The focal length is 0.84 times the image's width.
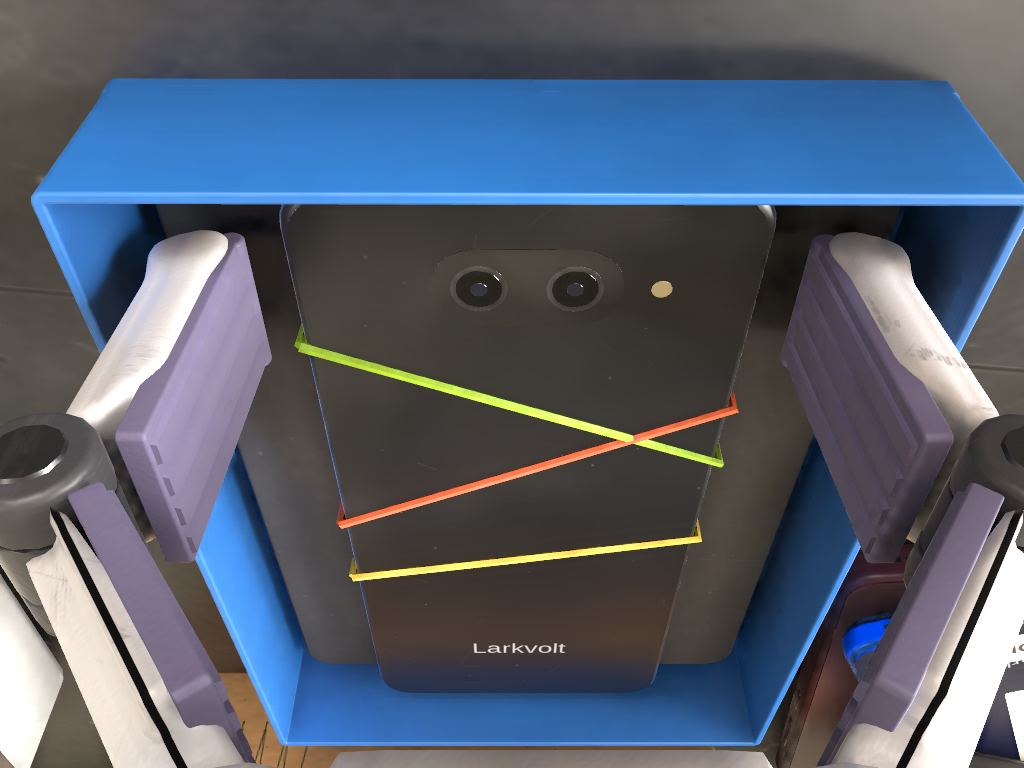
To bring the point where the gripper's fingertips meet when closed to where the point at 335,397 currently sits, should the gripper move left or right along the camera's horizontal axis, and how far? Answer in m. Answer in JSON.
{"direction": "left", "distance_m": 0.034}

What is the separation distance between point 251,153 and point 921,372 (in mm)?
90

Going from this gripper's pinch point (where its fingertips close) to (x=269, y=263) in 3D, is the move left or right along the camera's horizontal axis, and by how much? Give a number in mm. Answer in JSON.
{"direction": "left", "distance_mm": 42}

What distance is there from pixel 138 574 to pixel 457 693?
171 mm

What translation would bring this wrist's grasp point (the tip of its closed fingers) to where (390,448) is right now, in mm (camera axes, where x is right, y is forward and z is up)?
(-25, 26, -23)

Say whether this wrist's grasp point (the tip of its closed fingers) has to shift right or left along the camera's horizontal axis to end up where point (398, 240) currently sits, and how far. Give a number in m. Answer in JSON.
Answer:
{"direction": "left", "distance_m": 0.019}

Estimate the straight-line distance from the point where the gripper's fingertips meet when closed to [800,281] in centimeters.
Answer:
4.7

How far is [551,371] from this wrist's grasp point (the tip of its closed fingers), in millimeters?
15

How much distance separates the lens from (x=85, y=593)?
0.273ft

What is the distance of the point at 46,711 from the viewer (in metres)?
0.245

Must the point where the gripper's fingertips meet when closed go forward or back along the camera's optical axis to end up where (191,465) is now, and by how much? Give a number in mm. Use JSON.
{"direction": "back", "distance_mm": 24}

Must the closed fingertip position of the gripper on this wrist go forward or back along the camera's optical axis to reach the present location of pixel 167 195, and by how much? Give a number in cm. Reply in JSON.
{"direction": "back", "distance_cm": 2.7}

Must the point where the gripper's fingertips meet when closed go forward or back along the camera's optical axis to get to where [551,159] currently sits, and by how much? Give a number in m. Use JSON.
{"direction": "back", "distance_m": 0.021}

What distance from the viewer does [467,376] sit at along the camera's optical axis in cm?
14.8

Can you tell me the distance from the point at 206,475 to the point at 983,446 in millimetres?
97

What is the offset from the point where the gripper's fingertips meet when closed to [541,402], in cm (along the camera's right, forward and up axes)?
(0.3, 1.7, -1.5)

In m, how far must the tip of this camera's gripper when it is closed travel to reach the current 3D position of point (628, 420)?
0.033

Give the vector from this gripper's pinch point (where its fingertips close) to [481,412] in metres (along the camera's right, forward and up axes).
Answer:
(-0.008, 0.019, -0.016)

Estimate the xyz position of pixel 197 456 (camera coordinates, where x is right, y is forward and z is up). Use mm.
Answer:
(-41, 114, -10)

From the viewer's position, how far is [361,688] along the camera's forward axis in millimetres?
240
